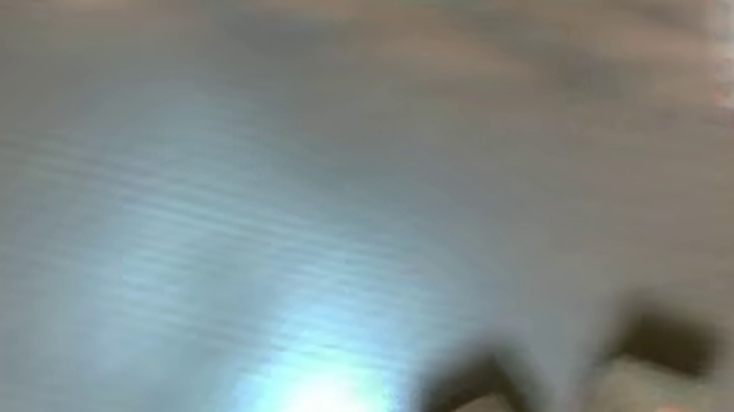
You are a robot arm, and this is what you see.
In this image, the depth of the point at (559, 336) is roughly 22.1 centimeters.
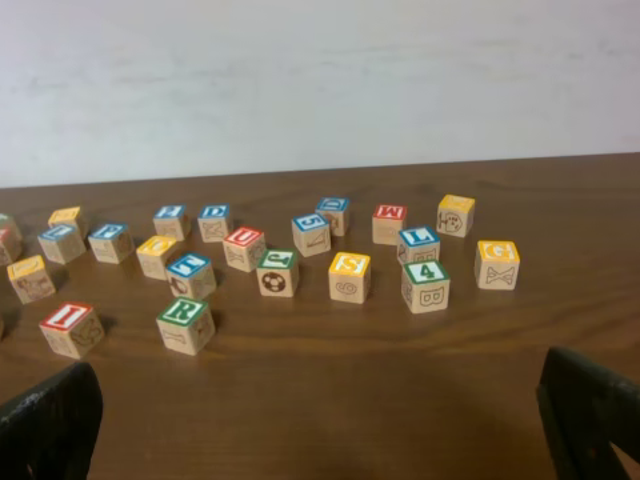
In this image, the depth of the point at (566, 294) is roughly 35.9 centimeters.
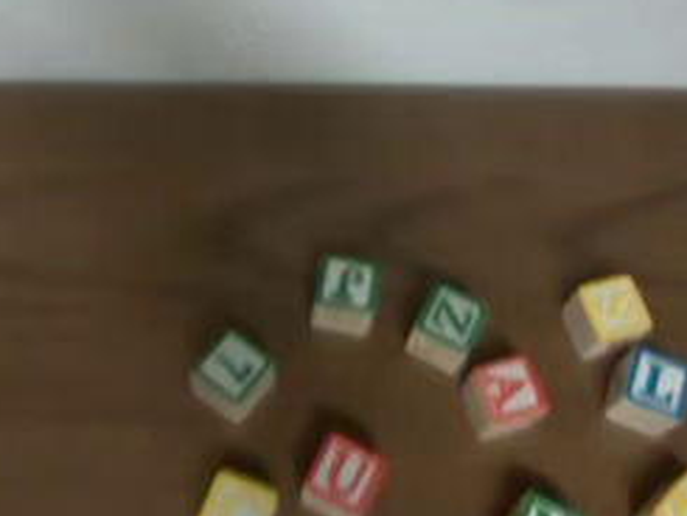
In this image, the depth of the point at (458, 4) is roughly 50.1 centimeters.
